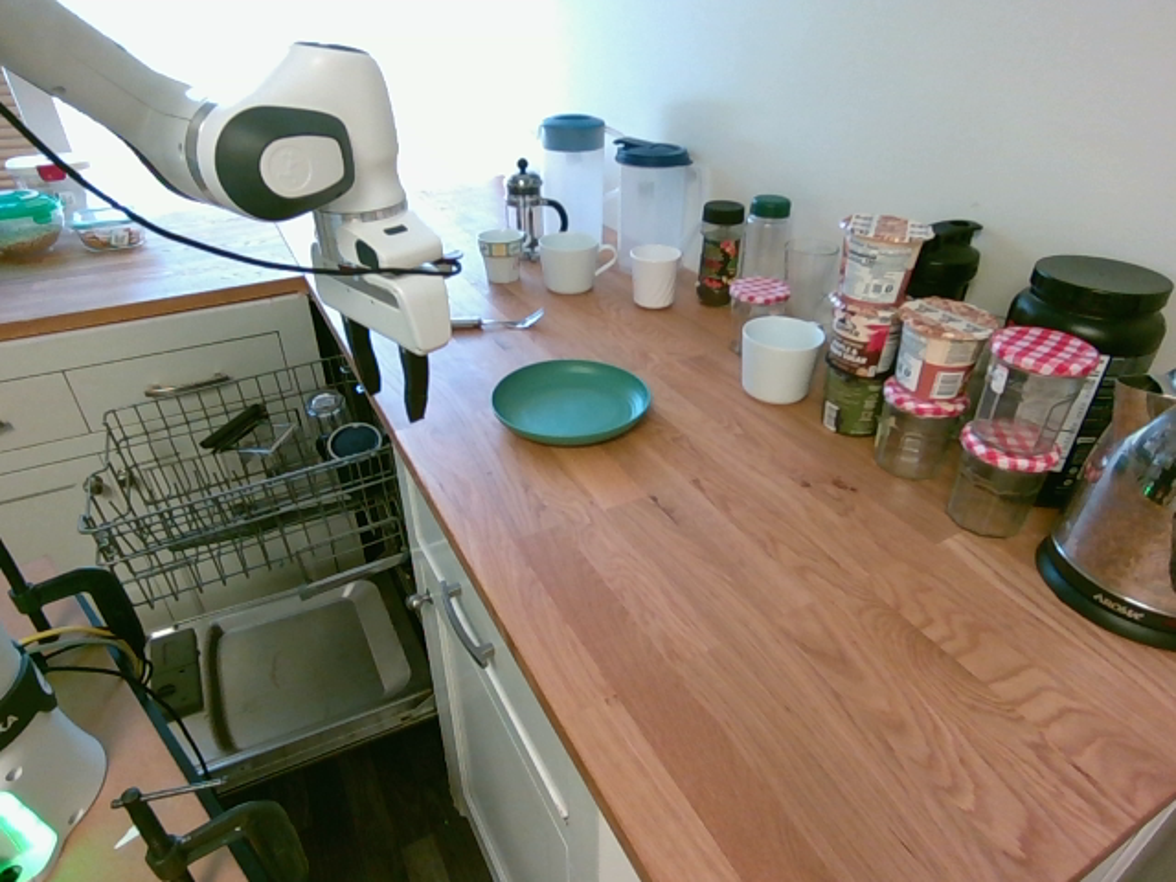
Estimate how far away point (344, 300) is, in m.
0.732
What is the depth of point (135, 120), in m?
0.570
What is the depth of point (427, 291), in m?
0.644
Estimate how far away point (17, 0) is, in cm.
42.9
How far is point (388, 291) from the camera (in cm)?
66.2
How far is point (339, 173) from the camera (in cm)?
58.2
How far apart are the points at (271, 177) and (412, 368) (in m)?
0.221
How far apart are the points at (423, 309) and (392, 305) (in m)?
0.039
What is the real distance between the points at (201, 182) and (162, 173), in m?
0.068
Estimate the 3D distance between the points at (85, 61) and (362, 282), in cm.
25.9
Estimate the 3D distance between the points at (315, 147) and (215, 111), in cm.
7.4
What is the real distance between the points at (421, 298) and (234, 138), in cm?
18.7
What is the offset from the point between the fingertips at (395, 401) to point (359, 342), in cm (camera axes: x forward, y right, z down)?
-1.5, -3.6, -6.3
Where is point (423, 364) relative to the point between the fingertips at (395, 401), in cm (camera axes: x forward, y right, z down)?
-6.5, 4.6, -3.4
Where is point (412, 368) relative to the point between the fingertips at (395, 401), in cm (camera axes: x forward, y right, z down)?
-7.3, 3.6, -2.9
